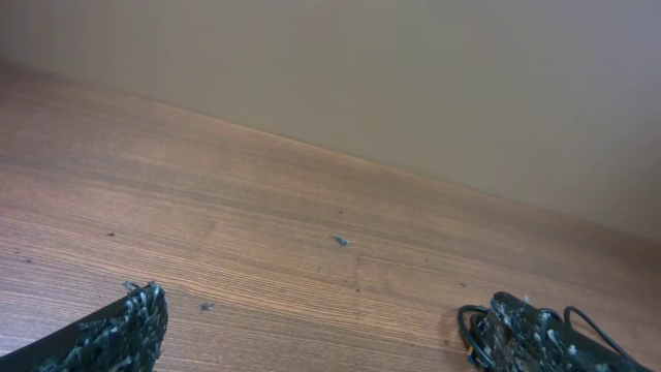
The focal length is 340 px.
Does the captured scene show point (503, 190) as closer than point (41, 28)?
No

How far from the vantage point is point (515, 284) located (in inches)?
17.24

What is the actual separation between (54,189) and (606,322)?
66.8 centimetres

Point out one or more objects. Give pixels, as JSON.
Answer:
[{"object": "cables", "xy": [473, 329]}]

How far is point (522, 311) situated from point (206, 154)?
47.2 cm

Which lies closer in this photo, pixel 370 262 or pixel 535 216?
pixel 370 262

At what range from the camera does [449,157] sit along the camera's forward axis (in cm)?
64.2

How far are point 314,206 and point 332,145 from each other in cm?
20.6

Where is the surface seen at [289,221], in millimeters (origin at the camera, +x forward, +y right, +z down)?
(411, -51, 42)

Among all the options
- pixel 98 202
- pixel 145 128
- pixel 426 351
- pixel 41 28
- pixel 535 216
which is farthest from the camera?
pixel 535 216

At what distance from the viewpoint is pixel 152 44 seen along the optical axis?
549 mm

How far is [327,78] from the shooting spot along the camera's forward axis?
0.57 metres

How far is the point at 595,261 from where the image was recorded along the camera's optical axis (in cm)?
56.2

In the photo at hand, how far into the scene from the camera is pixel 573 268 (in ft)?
1.72

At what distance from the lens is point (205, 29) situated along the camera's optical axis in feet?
1.76

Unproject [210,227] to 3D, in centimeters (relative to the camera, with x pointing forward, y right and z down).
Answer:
(36.0, -13.0, 4.4)

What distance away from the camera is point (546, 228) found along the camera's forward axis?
61.6 cm

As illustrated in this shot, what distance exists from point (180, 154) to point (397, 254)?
1.062ft
